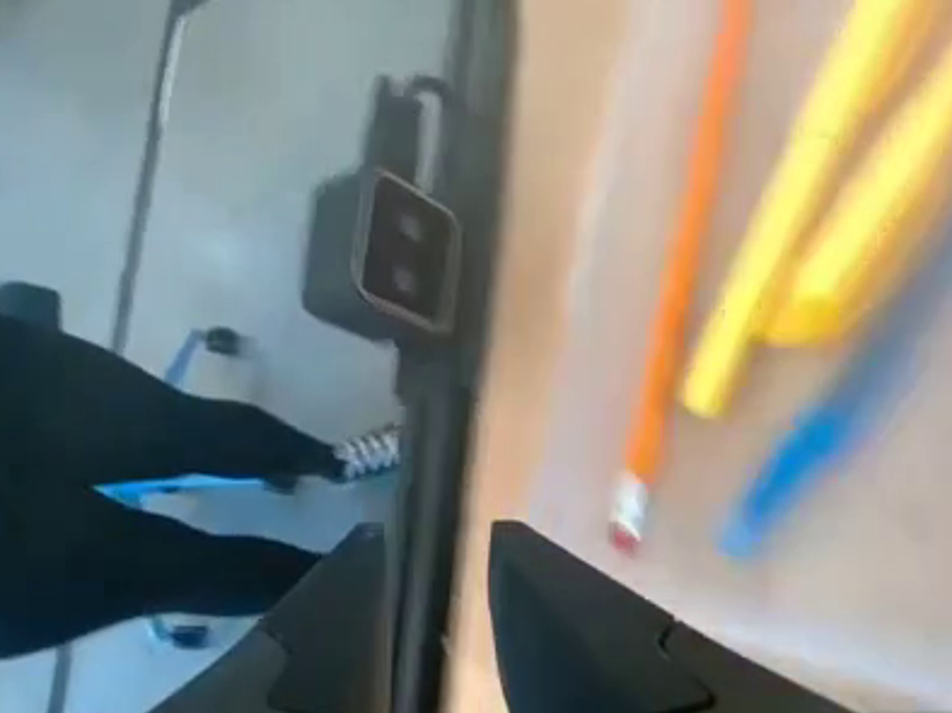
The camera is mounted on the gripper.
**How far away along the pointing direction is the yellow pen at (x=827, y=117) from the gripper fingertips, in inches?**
4.4in.

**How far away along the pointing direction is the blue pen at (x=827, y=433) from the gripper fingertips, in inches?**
3.3in.

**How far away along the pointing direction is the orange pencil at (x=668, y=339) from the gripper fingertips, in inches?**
4.7in.

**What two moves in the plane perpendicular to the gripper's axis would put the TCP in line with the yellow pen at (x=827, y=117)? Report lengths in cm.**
10.3cm right, 6.2cm up.

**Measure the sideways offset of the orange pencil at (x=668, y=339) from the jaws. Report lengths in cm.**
7.4cm right.

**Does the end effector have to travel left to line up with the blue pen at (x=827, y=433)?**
No.

